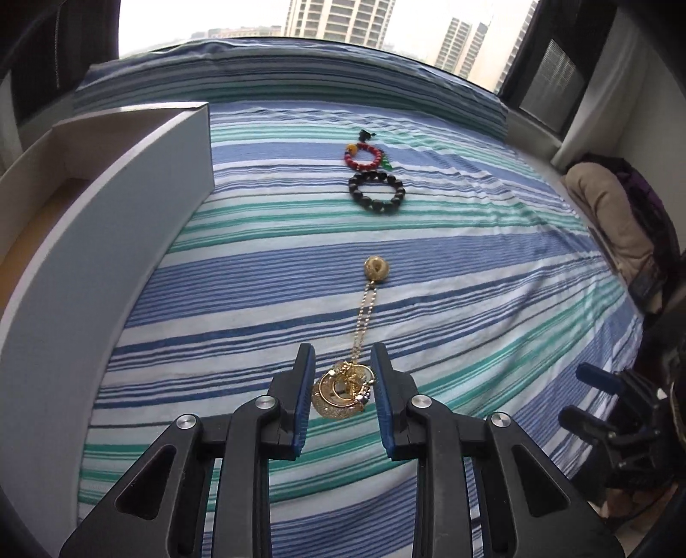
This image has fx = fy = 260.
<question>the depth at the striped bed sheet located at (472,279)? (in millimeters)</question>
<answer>The striped bed sheet located at (472,279) has a depth from the camera of 253 mm.</answer>
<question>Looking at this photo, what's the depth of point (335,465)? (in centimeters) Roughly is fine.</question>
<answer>Point (335,465) appears at a camera distance of 14 cm.</answer>
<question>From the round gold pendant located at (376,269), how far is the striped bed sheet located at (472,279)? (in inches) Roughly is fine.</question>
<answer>From the round gold pendant located at (376,269) to the striped bed sheet located at (472,279) it is 4 in.</answer>
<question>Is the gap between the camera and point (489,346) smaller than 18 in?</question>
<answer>Yes.</answer>
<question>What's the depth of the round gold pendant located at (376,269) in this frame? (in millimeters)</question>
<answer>In this image, the depth of the round gold pendant located at (376,269) is roughly 229 mm.</answer>
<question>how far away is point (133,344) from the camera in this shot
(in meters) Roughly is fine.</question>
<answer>The camera is separated from point (133,344) by 0.15 m.</answer>
